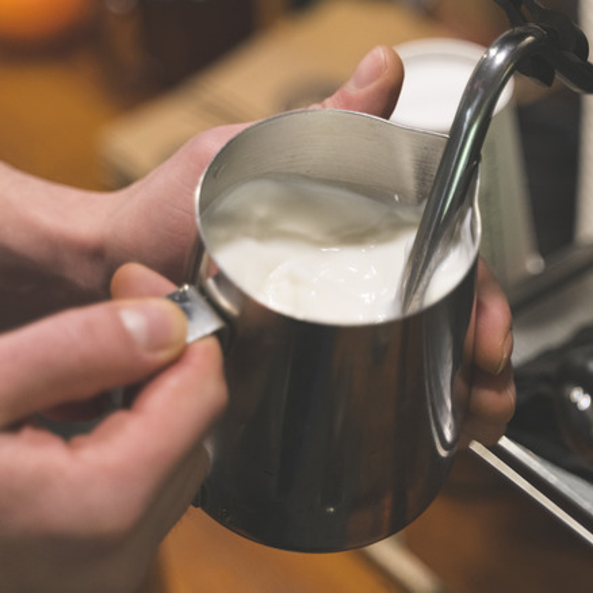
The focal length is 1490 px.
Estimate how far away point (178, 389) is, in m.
0.40
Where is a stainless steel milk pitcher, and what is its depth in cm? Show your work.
Pixel: (333, 382)
Endpoints: (329, 548), (337, 114)
Apparent size = sqrt((337 - 329)^2 + (548 - 114)^2) = 434 px
Real size ≈ 12.3 cm
Depth = focal length * real size / apparent size = 1490 * 12.3 / 434 = 42.2 cm
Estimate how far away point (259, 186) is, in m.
0.46
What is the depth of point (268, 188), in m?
0.47
